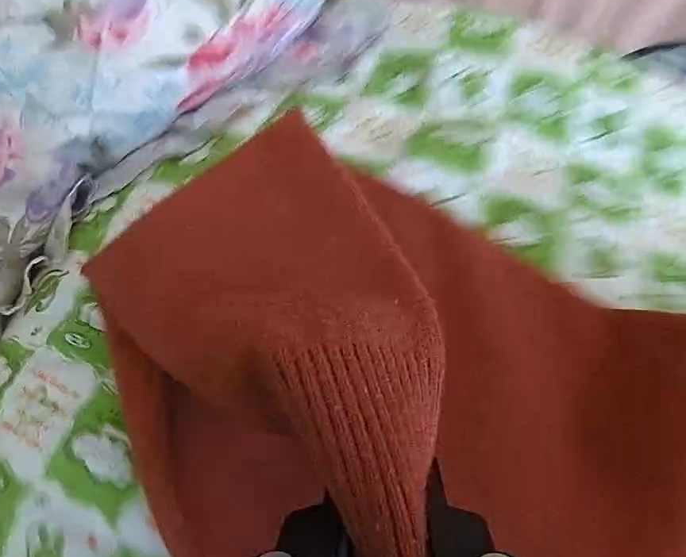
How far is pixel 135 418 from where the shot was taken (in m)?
0.144

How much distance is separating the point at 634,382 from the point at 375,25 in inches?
10.01

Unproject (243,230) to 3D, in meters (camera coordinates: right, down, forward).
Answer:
(-0.036, -0.018, 0.175)

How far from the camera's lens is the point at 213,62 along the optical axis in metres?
0.241

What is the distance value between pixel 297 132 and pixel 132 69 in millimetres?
92

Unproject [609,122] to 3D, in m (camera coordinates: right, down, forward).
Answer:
(0.149, -0.095, 0.243)

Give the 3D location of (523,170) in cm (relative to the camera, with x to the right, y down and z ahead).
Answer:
(8.9, -5.6, 23.0)

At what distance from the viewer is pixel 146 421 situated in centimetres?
14.2

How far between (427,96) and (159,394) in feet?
0.681

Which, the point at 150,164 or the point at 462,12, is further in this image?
the point at 462,12

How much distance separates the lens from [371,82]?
0.275 metres

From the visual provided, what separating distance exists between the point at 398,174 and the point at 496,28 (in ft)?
0.443

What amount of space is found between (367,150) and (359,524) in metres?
0.189

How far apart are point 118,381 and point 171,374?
0.026 metres

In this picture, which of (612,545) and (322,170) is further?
(322,170)

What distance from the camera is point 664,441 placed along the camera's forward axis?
125 millimetres

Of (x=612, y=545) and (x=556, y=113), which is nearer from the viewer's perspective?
(x=612, y=545)

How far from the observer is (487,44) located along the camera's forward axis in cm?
26.2

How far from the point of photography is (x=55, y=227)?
212 mm

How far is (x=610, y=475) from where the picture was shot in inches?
4.98

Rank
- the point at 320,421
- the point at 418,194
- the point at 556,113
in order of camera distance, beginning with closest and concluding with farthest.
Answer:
the point at 320,421, the point at 418,194, the point at 556,113

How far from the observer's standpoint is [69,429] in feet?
0.517

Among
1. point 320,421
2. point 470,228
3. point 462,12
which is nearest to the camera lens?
point 320,421
